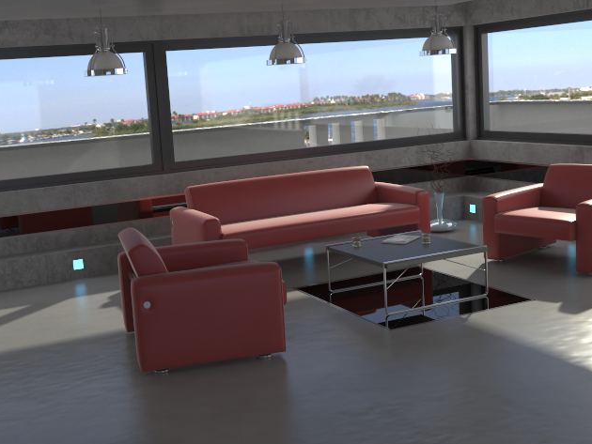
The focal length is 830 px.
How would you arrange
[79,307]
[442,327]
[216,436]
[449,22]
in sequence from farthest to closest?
1. [449,22]
2. [79,307]
3. [442,327]
4. [216,436]

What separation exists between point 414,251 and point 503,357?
163 cm

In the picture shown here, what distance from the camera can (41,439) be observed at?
15.3ft

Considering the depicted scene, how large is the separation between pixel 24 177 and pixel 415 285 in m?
4.24

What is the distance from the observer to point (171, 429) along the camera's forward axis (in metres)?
4.74

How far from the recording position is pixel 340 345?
6.07 metres

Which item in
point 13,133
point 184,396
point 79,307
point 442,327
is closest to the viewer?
point 184,396

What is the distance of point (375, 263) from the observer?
684cm

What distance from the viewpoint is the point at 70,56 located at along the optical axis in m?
8.82

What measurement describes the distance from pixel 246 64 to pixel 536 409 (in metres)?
6.08

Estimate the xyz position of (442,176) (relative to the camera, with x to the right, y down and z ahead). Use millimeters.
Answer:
(1741, -542, 10110)

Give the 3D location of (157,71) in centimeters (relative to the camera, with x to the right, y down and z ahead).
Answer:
(-155, -168, 921)

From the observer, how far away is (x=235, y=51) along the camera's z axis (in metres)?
9.68

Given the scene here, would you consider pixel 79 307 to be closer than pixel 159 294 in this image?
No

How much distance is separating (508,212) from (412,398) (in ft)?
11.8

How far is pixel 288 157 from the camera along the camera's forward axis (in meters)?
10.1

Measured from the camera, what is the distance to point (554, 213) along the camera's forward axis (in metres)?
7.97

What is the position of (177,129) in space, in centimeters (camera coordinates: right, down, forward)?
(-136, -107, 948)

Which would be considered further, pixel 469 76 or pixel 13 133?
pixel 469 76

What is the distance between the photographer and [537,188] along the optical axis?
8671 mm

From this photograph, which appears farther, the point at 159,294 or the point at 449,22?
the point at 449,22

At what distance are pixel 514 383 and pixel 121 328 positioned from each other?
3.19 m

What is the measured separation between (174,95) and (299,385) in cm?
498
